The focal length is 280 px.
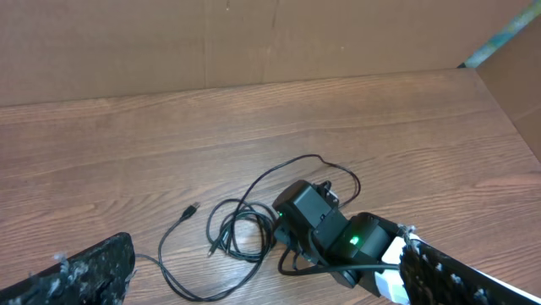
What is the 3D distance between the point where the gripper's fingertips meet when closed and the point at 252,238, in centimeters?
48.2

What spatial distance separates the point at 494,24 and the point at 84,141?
3.562 ft

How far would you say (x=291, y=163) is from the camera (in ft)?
2.118

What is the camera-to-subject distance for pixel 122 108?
0.637 metres

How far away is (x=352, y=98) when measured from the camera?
0.767 meters

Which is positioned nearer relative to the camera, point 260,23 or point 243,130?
point 260,23

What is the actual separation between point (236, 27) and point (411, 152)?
0.531 metres

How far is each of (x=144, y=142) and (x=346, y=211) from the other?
0.474 meters

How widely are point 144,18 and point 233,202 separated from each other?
15.30 inches

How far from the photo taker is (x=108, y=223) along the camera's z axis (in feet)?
1.719

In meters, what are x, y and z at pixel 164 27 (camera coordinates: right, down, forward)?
(-0.204, -0.239, 0.521)

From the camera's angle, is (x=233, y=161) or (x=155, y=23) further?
(x=233, y=161)

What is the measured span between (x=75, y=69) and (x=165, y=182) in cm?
29.2

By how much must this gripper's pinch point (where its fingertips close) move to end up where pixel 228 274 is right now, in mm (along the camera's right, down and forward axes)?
(-80, 196, 425)

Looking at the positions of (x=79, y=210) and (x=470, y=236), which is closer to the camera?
(x=79, y=210)

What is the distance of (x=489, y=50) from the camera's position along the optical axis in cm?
86.1

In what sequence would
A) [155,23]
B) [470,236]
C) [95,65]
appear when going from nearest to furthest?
[155,23]
[95,65]
[470,236]

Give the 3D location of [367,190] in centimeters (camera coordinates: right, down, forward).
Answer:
(22.6, 8.8, 64.8)

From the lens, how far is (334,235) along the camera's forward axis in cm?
35.0

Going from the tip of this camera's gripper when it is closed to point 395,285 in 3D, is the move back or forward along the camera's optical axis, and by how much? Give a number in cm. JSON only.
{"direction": "forward", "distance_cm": 17.2}

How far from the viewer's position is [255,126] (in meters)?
0.675

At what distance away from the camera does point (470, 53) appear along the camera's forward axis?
2.797 feet

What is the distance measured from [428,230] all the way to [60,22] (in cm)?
84.1

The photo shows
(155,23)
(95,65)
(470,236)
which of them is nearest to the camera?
(155,23)

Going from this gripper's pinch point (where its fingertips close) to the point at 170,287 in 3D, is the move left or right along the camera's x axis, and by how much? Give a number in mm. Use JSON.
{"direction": "left", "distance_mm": 182}

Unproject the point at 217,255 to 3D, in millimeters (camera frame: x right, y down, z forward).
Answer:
(-104, 198, 531)

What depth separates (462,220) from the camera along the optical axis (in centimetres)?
65.4
